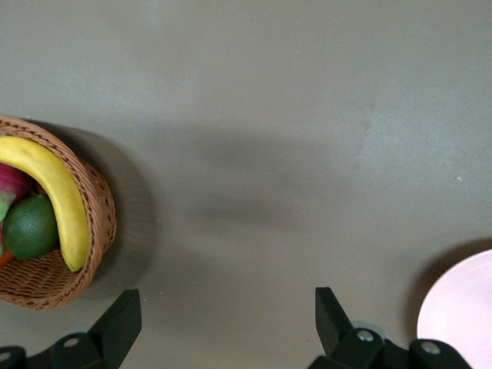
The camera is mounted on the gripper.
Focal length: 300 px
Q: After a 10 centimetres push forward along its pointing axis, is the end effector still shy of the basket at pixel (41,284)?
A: Yep.
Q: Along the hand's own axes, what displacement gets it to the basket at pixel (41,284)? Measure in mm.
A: 274 millimetres to the left, 105 millimetres down, 238 millimetres forward.
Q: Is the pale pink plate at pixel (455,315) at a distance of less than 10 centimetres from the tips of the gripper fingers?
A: Nope.
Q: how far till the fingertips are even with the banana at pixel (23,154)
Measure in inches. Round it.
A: ~8 inches.
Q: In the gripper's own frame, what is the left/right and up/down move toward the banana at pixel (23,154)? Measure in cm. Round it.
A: 25 centimetres to the left, 8 centimetres up.
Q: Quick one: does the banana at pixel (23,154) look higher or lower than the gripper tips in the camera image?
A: Higher.
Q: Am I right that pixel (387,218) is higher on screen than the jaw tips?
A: Yep.
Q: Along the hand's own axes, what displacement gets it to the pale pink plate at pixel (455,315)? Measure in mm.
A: 236 millimetres to the right, 98 millimetres down, 142 millimetres forward.
